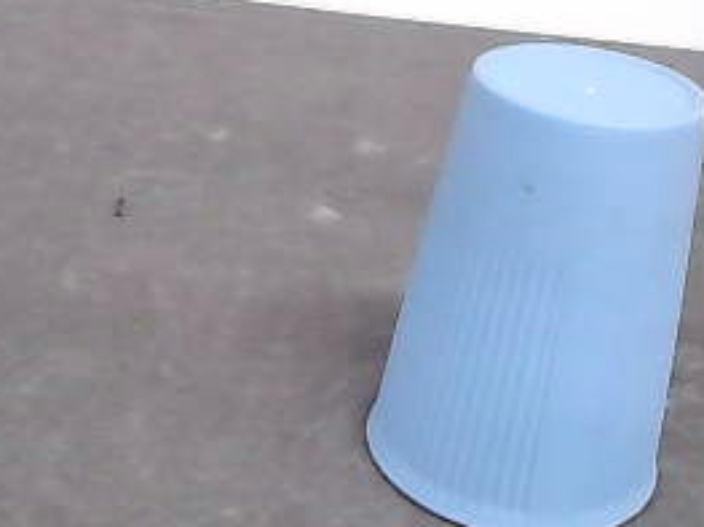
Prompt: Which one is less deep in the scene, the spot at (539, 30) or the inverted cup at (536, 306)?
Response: The inverted cup at (536, 306) sits closer.

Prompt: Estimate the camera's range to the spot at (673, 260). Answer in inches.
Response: The spot at (673, 260) sits about 11.7 in away.

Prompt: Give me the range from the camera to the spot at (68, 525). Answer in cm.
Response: Its depth is about 30.1 cm.

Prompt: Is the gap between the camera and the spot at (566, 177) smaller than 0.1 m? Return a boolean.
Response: False

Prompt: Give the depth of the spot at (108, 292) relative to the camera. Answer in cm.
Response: Somewhere near 40.5 cm.

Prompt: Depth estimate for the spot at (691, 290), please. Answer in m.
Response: Approximately 0.452 m.

